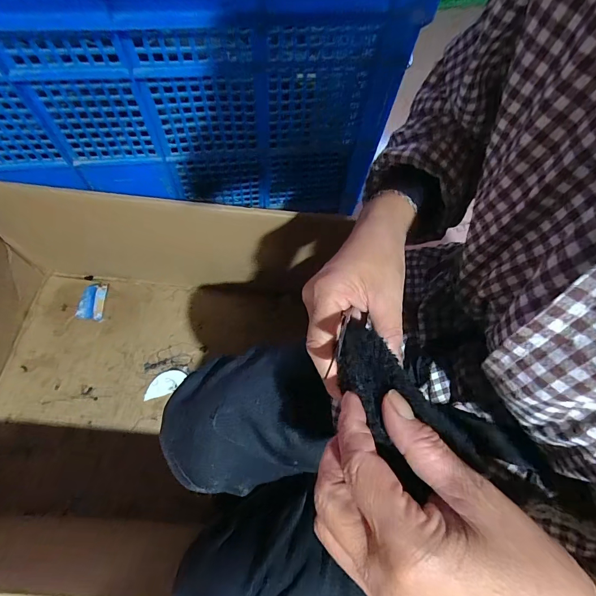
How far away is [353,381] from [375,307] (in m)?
0.060

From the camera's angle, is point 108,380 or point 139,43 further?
point 108,380

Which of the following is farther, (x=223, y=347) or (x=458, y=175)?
(x=223, y=347)

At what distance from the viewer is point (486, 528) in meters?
0.142

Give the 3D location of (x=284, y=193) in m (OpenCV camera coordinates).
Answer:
(-0.026, -0.208, 0.690)

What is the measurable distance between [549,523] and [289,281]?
1.890 feet

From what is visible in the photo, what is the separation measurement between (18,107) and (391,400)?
59.0 centimetres

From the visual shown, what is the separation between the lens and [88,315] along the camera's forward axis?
75.5 centimetres

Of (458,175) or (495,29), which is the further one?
(458,175)

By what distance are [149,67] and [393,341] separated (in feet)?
1.484

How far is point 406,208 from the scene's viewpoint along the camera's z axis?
0.273 meters

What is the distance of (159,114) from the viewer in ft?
1.632

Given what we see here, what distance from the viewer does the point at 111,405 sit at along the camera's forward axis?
682mm

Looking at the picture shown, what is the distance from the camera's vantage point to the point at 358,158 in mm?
627

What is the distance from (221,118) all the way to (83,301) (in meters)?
0.504

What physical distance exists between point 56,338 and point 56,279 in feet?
0.452

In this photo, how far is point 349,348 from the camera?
21.6cm

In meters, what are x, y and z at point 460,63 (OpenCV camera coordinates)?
(0.125, -0.180, 0.268)

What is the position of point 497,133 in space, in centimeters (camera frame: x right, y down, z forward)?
(12.5, -10.3, 21.8)

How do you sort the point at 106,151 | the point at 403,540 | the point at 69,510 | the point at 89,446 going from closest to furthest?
the point at 403,540
the point at 106,151
the point at 69,510
the point at 89,446

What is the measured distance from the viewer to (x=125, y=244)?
74.0 cm

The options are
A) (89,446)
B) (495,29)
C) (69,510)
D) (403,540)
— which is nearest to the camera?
(403,540)

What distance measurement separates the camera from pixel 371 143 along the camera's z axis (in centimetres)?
59.7
